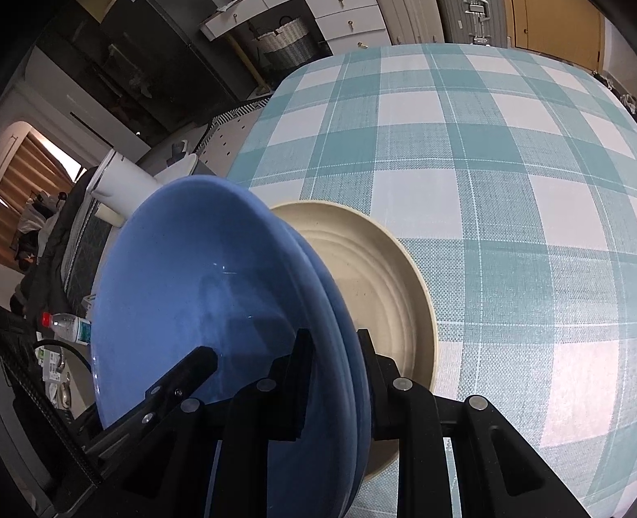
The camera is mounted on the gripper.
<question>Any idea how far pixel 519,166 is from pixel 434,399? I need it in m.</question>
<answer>0.223</answer>
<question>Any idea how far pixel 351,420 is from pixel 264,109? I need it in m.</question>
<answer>0.448</answer>
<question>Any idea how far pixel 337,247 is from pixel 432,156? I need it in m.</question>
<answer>0.133</answer>
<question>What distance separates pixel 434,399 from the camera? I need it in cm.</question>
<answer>6.2</answer>
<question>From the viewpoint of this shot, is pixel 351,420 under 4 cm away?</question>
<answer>No.</answer>
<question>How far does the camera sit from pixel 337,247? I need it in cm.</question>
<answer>16.6</answer>
